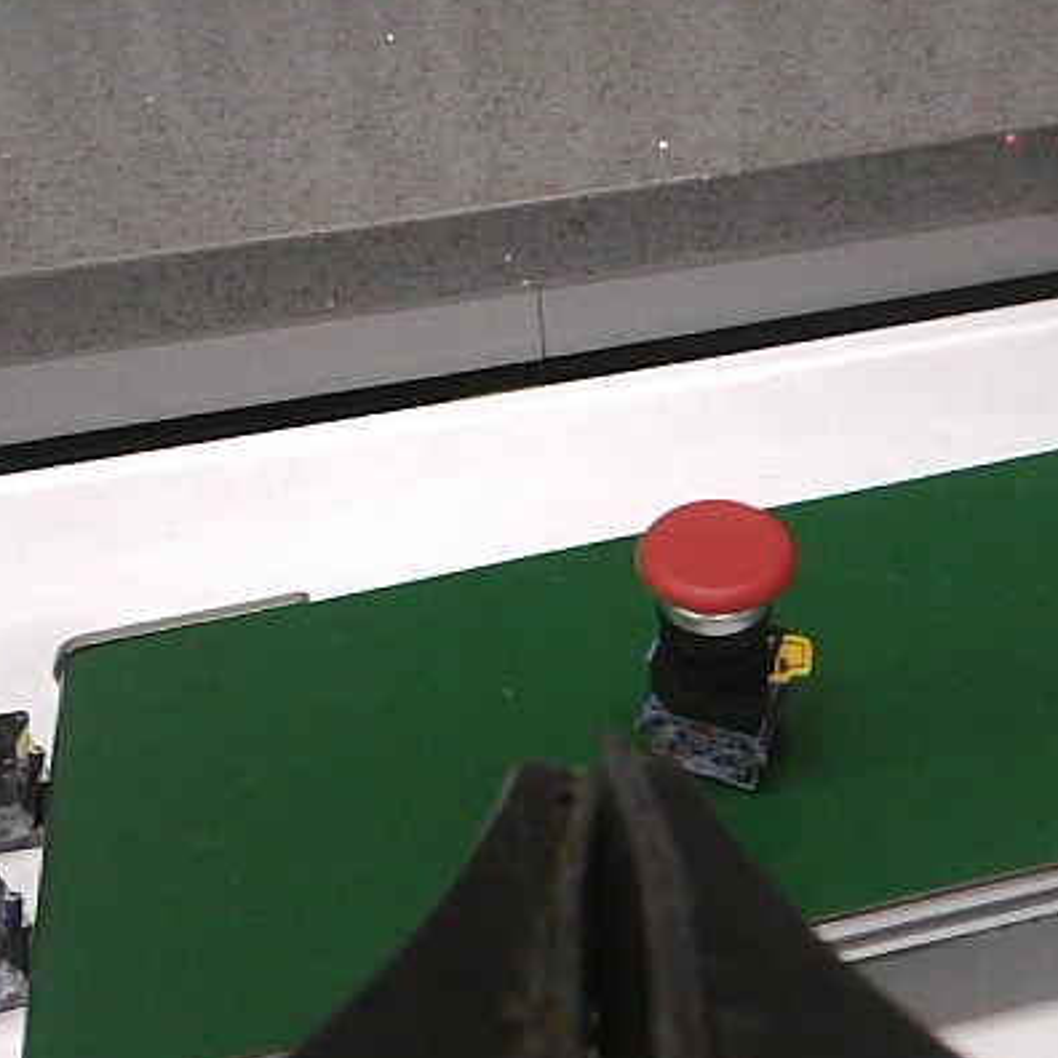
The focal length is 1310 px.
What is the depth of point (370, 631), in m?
0.405
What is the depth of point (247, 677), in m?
0.396
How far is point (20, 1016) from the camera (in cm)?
39.5
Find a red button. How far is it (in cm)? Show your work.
Position in the image: (714, 554)
Endpoints: (639, 557), (794, 557)
Apparent span = 794 − 639 = 155 px
Actual span ≈ 3.7 cm
Distance from the camera = focal length × actual span ÷ apparent span = 1310 × 3.7 ÷ 155 = 31.3 cm
